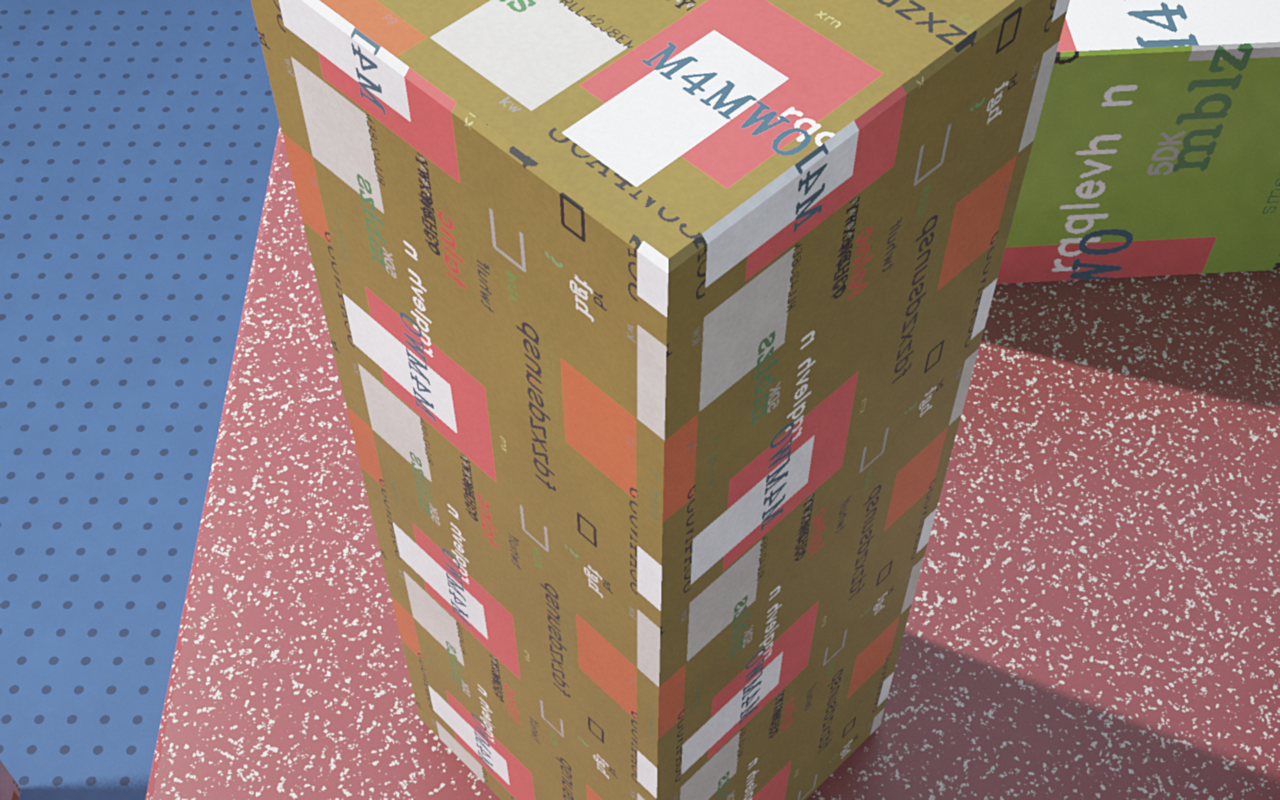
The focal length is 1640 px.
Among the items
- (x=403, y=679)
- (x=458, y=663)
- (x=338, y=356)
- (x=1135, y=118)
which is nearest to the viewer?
(x=338, y=356)

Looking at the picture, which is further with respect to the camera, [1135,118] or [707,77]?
[1135,118]

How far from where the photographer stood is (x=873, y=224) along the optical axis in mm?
185

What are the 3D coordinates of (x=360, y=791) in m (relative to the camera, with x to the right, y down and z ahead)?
(-0.056, 0.079, 0.330)

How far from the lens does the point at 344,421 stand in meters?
0.386

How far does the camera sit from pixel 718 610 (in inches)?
8.80

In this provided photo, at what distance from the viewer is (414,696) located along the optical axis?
331 mm

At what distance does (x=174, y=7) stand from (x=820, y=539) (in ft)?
5.023

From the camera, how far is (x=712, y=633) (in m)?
0.227

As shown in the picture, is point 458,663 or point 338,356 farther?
point 458,663

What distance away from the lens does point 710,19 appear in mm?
178

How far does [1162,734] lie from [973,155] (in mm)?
186

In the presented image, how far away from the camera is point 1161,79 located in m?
0.360

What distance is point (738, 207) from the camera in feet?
0.528

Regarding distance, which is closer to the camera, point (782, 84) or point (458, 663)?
point (782, 84)

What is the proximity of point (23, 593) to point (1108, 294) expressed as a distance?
3.315 ft

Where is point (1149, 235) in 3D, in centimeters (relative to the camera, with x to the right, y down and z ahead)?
(12.5, -4.0, 40.1)

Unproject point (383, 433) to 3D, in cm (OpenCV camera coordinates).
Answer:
(-3.9, 0.5, 24.8)

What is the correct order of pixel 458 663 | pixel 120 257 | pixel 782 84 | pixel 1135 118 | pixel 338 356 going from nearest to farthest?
1. pixel 782 84
2. pixel 338 356
3. pixel 458 663
4. pixel 1135 118
5. pixel 120 257

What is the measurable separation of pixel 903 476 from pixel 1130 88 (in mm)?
154

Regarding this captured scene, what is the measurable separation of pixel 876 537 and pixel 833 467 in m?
0.038

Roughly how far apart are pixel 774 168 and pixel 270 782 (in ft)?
0.702

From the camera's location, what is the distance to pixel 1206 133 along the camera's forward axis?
37.4 cm
